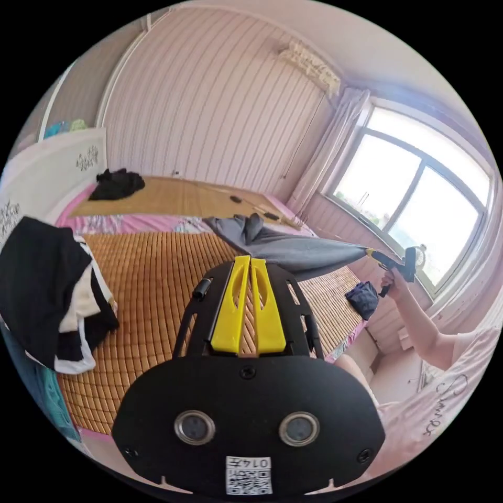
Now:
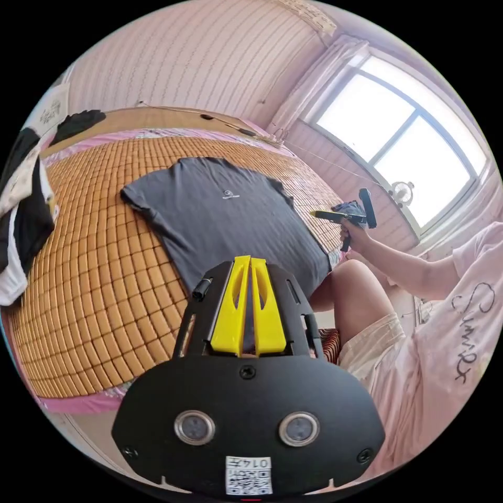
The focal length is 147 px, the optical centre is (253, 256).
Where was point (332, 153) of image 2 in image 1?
[348, 226]
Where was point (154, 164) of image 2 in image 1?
[196, 271]
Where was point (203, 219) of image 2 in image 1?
hidden
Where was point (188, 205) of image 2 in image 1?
hidden
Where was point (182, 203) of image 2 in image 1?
hidden
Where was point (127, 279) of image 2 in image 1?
hidden
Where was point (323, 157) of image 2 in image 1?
[340, 230]
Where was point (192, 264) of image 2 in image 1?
hidden
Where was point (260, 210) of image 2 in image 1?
hidden
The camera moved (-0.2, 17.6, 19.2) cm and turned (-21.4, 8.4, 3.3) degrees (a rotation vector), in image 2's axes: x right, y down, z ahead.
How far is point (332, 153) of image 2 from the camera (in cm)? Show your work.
Same point in image 1: (348, 226)
Lens distortion: too large to triangulate
Depth ≈ 145.1 cm
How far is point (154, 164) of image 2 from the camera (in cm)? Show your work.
Same point in image 1: (196, 271)
Lens distortion: too large to triangulate
Depth ≈ 38.4 cm
